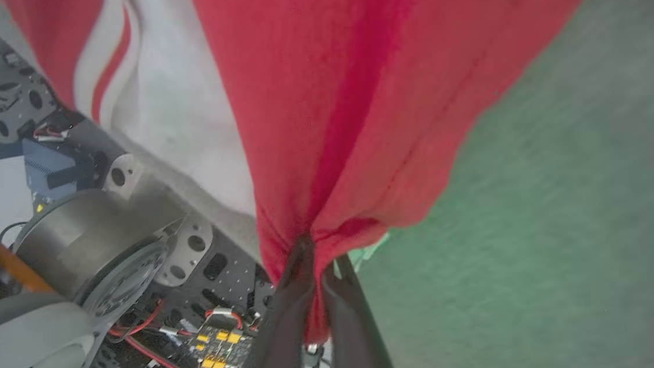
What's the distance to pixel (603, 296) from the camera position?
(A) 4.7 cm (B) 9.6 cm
(B) 9.6 cm
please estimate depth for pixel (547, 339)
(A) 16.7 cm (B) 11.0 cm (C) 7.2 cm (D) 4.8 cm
(B) 11.0 cm
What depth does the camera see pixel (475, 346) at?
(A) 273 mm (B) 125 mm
(B) 125 mm
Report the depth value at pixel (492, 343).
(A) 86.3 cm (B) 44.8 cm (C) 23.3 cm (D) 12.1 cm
(D) 12.1 cm
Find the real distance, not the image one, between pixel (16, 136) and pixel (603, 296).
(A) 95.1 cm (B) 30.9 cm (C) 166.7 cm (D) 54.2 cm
(D) 54.2 cm
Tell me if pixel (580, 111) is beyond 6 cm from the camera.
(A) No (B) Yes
(B) Yes
